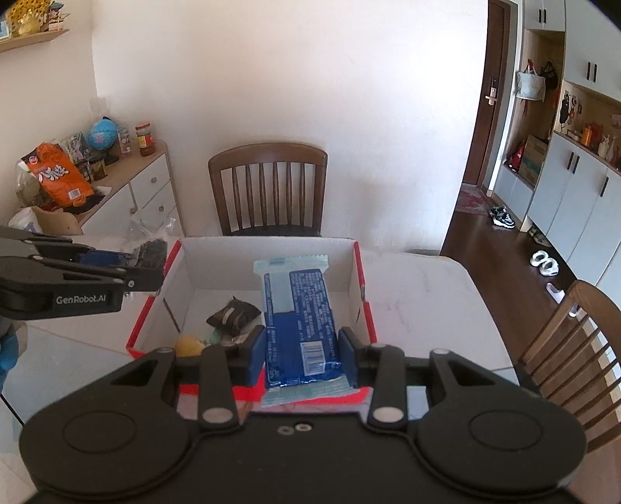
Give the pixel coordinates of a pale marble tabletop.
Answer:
[419,306]

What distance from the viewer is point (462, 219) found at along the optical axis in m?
2.153

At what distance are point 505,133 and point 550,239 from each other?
3.758ft

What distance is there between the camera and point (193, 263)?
0.452 meters

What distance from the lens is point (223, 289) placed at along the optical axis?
1.603ft

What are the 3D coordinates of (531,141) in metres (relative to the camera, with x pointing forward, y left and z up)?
(1.737, -1.952, 1.058)

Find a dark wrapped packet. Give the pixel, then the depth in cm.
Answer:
(233, 316), 40.4 cm

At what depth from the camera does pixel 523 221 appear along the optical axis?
1.994m

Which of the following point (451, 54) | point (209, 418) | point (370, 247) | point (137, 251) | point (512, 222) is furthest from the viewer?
point (512, 222)

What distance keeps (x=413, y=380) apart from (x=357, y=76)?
1072 millimetres

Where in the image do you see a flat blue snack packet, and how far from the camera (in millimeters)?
[299,318], 147 millimeters

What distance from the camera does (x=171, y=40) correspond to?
76.8cm

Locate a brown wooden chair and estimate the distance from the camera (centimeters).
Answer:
[268,186], 113.8 centimeters

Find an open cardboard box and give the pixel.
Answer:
(351,268)

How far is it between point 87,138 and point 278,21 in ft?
2.945

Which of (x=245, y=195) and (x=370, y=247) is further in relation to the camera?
(x=370, y=247)

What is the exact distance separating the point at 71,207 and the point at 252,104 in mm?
733

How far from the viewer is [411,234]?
130.2 cm

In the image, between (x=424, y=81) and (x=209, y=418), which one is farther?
(x=424, y=81)

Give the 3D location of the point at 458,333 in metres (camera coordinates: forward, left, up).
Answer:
(0.417, -0.254, -0.114)

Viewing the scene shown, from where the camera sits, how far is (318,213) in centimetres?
118.0

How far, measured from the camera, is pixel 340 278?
1.537 ft
